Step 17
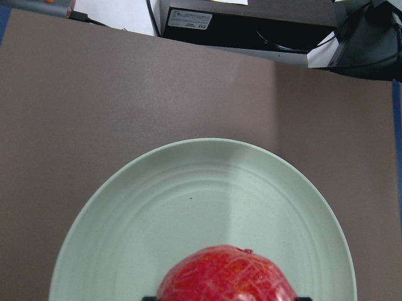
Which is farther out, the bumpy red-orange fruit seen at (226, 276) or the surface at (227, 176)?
The surface at (227, 176).
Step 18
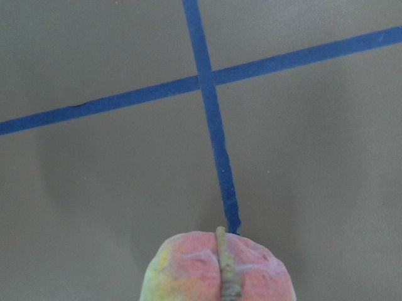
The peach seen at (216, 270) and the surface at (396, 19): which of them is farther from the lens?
The surface at (396, 19).
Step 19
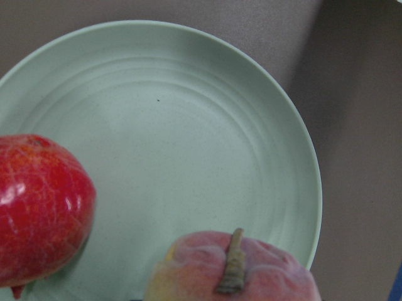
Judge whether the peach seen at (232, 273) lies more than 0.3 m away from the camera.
No.
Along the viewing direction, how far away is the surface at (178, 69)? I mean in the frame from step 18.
~0.199 m.
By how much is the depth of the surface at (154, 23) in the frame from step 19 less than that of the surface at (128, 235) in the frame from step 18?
0.029 m.
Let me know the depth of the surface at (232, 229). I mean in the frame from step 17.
~0.249 m.
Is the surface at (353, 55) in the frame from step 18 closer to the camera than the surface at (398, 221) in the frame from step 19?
Yes.
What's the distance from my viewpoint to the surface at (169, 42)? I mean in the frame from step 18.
~0.200 m.
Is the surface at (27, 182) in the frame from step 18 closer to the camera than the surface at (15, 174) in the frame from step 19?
No.
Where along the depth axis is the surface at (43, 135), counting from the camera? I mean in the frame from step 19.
~0.196 m.
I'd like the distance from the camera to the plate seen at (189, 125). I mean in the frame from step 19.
~0.209 m.
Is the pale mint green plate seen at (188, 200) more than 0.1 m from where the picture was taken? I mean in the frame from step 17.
Yes.
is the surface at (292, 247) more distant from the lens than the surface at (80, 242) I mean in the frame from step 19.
Yes.
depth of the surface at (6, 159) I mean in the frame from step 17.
~0.221 m.
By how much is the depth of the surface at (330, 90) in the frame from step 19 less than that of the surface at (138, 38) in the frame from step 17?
0.050 m.
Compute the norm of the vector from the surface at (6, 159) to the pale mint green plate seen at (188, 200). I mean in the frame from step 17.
~0.146 m.
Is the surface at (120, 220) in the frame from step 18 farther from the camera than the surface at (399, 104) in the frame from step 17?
No.
